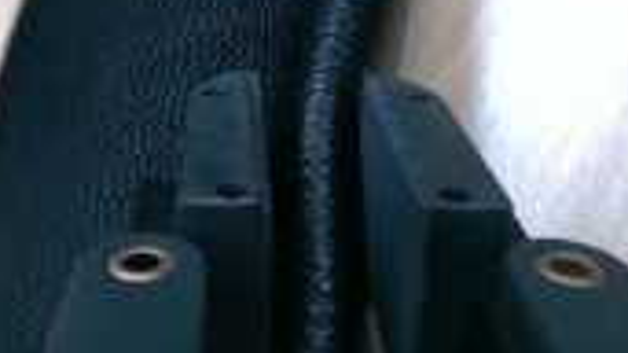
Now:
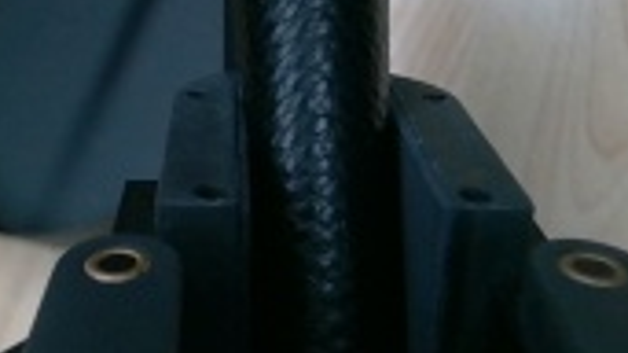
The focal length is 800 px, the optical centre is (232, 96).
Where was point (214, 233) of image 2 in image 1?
on the gripper
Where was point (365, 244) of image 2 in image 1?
moved
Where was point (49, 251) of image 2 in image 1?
out of view
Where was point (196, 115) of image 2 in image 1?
on the gripper
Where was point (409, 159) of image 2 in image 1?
on the gripper
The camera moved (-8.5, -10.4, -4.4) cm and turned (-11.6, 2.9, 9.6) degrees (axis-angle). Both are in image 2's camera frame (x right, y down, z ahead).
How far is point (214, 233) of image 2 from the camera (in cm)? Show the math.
In image 1: it moves with the camera, so can't triangulate
Estimated depth ≈ 7.8 cm
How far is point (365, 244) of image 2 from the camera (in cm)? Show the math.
In image 1: it moved, so can't triangulate
Estimated depth ≈ 9.1 cm
